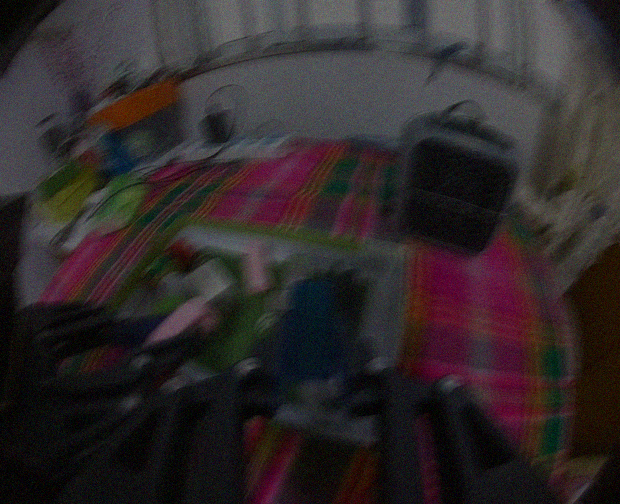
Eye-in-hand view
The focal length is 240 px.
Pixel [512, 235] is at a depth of twenty-three centimetres.
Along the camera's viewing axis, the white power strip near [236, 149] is forty centimetres out.
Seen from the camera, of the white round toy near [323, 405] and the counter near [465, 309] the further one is the counter.
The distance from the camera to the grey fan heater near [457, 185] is sixteen centimetres.
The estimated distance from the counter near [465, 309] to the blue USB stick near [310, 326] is fifteen centimetres.
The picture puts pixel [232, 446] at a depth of four centimetres.
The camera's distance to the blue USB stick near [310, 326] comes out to eleven centimetres.
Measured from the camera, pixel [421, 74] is thirty-six centimetres away.
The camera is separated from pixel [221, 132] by forty centimetres.
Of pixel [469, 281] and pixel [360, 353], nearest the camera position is pixel [360, 353].
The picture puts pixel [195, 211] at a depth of thirty-one centimetres.
